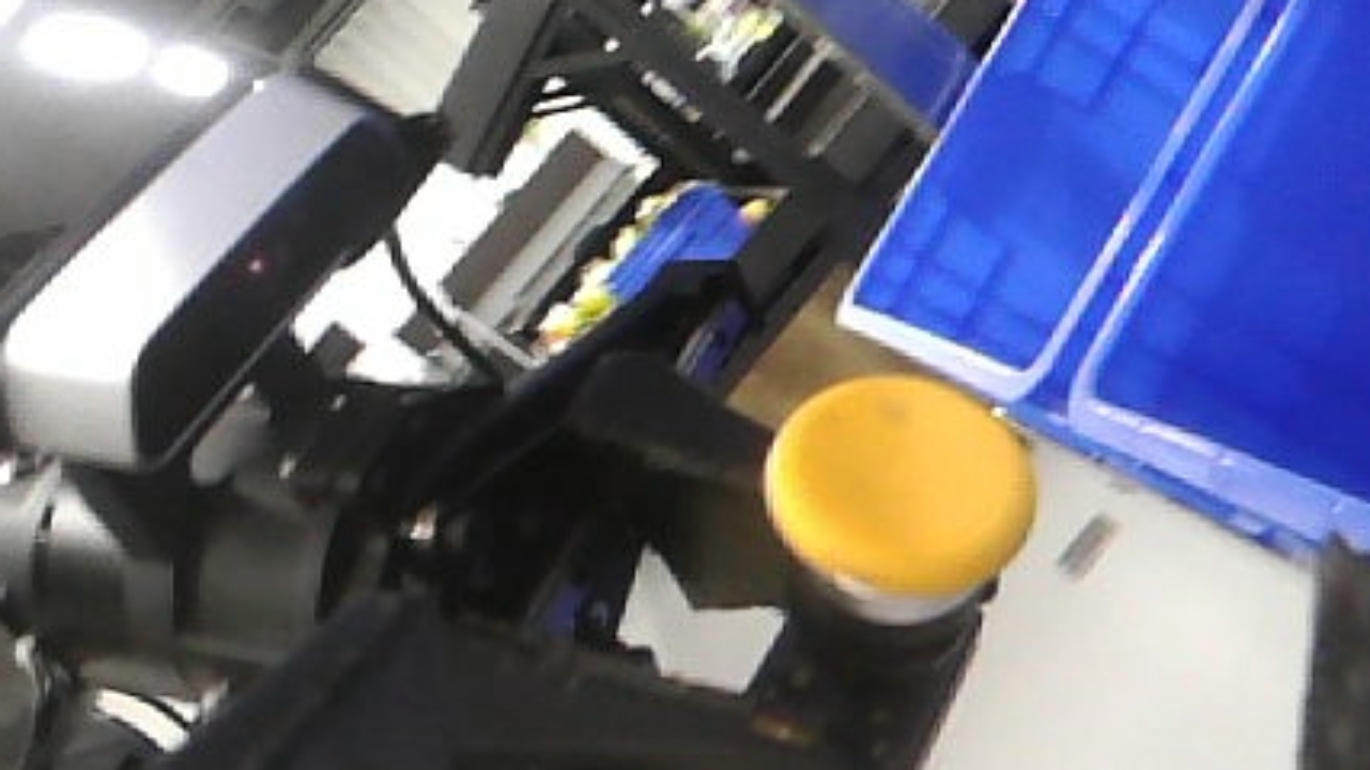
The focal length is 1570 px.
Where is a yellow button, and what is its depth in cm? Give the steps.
Location: (899, 486)
Edges: (774, 440), (1028, 529)
Span in pixels = √((1028 - 774)² + (529 - 440)²) = 269 px
Physical span ≈ 3.9 cm
Distance from the camera = focal length · physical span / span in pixels = 1570 · 3.9 / 269 = 22.8 cm
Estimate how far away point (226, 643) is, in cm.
26.9
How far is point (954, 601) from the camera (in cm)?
22.4
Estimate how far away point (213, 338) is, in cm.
25.4
